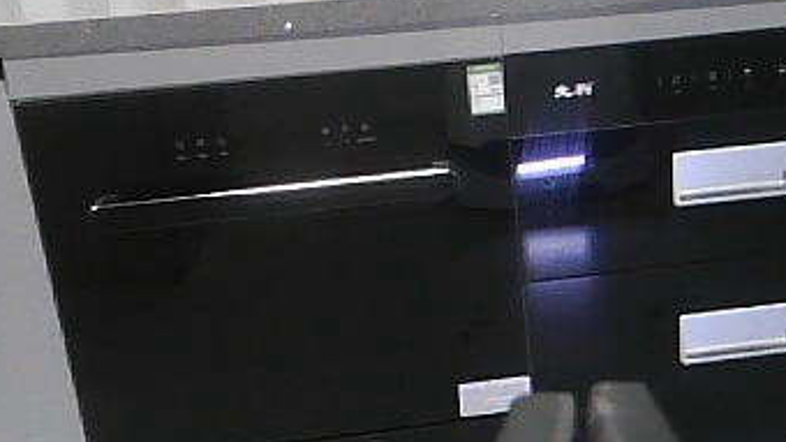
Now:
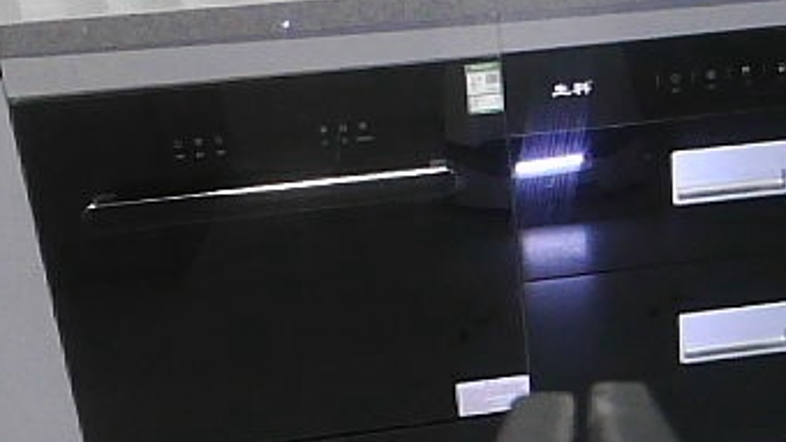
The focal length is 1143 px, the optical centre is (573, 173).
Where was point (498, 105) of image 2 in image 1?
[499, 106]
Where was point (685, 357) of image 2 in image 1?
[686, 358]
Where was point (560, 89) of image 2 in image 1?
[562, 90]
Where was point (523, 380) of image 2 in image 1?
[524, 381]
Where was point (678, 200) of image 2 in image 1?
[679, 201]
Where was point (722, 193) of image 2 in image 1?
[723, 194]
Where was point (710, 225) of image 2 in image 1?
[712, 226]
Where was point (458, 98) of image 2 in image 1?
[461, 99]
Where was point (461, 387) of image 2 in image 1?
[463, 388]
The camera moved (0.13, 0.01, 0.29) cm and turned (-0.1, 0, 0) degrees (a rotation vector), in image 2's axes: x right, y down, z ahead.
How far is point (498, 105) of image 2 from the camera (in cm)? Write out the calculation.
In image 1: (499, 106)
Lens distortion: small
With the camera's turn undone = (499, 106) rotated by (0.1, 0, 0) degrees = (499, 104)
Shift in x = 499 - 498 = 1 px, too small to triangulate
Depth ≈ 142.5 cm
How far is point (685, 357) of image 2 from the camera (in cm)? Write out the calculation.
In image 1: (686, 358)
Lens distortion: small
With the camera's turn undone = (686, 358) rotated by (0.1, 0, 0) degrees = (686, 356)
Shift in x = 686 - 685 = 1 px, too small to triangulate
Depth ≈ 157.6 cm
